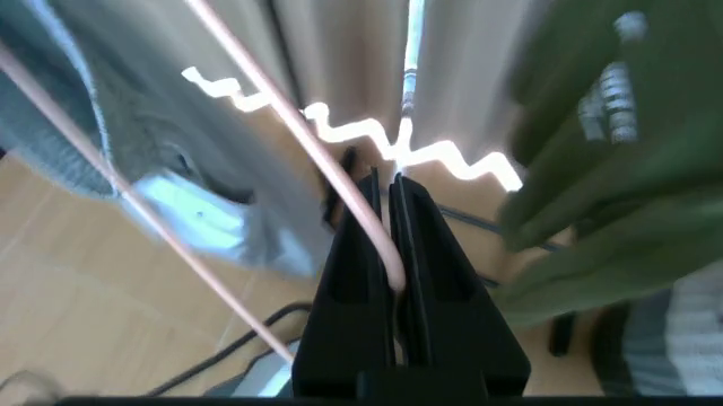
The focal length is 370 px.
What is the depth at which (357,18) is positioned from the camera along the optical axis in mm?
744

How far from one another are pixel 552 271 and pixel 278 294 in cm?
80.1

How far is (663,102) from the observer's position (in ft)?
0.91

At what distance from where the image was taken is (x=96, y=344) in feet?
3.42

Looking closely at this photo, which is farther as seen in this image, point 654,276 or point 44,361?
point 44,361

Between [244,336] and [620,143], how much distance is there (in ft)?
3.22

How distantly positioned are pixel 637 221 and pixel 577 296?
117 mm

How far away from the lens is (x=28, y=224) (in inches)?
46.09

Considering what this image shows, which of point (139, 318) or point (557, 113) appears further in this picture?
point (139, 318)

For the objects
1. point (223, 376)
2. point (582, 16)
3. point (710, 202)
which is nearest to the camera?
point (710, 202)

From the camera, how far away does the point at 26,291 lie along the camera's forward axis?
3.630 feet

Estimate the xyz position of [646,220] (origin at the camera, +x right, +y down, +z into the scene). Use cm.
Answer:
(21.3, 1.2, 26.6)

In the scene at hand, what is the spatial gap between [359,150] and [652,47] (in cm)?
90.3

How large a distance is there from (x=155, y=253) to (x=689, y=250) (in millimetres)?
1209

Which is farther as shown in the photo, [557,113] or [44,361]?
[44,361]

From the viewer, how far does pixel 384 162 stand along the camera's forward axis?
45.46 inches

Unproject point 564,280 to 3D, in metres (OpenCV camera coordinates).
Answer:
(0.215, 0.079, 0.377)

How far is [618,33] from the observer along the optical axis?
0.33 metres

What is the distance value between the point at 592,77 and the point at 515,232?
23.2 centimetres

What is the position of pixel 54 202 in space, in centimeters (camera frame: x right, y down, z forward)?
(-98.7, -0.6, 118.7)

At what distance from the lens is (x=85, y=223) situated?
45.46 inches

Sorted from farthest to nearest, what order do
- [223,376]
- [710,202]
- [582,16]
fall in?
[223,376] → [582,16] → [710,202]

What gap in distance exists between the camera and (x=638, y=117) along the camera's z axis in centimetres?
30.4
